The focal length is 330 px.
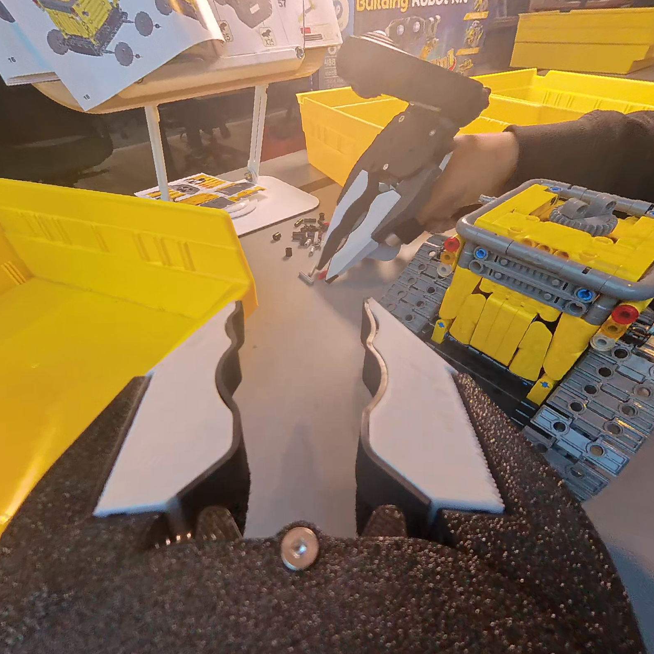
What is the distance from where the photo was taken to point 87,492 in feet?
0.197

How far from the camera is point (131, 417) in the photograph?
76 mm

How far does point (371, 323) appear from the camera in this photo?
0.397 feet

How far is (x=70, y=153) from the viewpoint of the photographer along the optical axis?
1676mm

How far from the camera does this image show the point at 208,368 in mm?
93

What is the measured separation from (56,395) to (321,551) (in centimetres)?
27.2

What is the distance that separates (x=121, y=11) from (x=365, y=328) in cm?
33.3

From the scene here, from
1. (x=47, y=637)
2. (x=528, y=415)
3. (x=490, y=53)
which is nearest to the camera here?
(x=47, y=637)

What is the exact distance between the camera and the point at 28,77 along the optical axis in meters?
0.249

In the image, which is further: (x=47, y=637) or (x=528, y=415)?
(x=528, y=415)

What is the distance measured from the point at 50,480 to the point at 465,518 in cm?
8.0

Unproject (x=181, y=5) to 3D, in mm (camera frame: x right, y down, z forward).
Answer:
(-121, -264, 278)

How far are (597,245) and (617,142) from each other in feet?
0.653

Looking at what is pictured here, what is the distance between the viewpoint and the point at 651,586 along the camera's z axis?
0.520 ft

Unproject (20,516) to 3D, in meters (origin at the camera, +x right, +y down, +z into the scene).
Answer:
(-0.055, 0.034, 0.056)

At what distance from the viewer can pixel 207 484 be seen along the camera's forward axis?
0.063 meters

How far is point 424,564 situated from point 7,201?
41.9 centimetres

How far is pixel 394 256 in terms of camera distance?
0.347 m

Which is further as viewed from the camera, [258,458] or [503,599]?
[258,458]

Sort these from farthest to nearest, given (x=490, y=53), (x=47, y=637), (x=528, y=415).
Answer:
(x=490, y=53)
(x=528, y=415)
(x=47, y=637)

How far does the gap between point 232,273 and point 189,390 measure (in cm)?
18.3

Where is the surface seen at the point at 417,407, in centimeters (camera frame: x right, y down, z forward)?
(2.2, 2.0, 8.4)

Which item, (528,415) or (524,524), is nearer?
(524,524)
